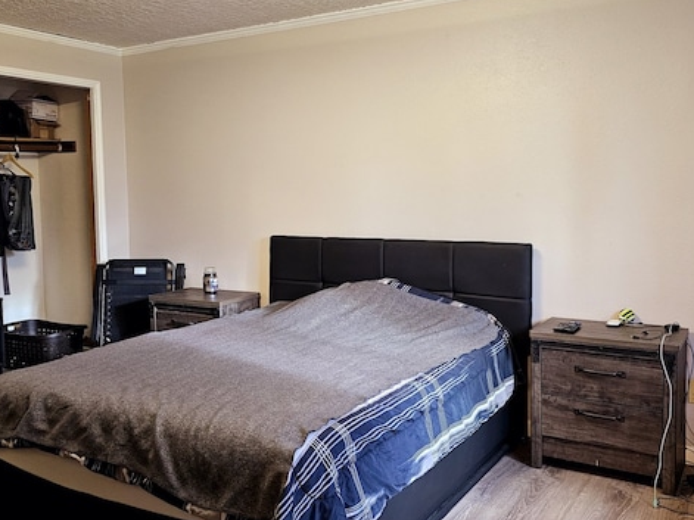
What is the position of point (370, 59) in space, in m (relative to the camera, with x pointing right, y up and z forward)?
(0.13, 1.17, 4.00)

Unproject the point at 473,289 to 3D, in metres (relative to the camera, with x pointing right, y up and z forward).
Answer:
(0.66, -0.15, 3.66)

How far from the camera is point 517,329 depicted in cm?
355

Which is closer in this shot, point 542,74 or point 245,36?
point 542,74

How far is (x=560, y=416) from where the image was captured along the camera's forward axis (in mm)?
3203

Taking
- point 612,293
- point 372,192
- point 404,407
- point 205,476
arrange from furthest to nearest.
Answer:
point 372,192 → point 612,293 → point 404,407 → point 205,476

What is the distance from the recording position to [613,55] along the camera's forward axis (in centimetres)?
334

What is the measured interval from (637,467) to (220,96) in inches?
129

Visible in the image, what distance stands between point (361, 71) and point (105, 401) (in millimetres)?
2529

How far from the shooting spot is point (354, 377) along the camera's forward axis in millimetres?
2562

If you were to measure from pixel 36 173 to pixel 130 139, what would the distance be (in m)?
1.01

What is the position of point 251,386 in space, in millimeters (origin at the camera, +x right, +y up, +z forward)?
(-337, -444, 2404)

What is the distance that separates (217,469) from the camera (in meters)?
1.96

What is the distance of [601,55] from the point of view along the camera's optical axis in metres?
3.36

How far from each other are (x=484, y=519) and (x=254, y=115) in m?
2.83

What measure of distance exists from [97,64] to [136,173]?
2.68ft

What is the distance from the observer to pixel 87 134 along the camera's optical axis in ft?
16.8

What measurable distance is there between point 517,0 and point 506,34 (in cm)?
17

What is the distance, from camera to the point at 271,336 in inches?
127

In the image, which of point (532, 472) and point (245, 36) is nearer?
point (532, 472)

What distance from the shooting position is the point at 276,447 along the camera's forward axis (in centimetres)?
192

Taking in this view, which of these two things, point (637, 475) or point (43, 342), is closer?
point (637, 475)

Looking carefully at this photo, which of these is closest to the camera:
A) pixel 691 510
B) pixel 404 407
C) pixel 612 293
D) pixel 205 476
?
pixel 205 476
